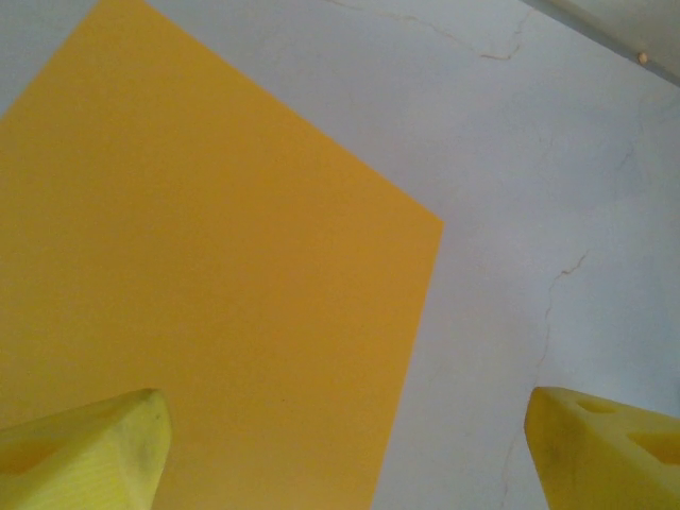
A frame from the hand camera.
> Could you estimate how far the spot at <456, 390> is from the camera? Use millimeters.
Roughly 230 mm
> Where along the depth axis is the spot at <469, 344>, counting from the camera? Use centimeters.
Roughly 24.2 cm
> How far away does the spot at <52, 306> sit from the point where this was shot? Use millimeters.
Roughly 135 mm
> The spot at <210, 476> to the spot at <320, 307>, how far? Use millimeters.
Roughly 79 mm
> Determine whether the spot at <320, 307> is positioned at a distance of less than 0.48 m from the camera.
Yes
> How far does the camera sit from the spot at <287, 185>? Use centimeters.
Roughly 19.1 cm
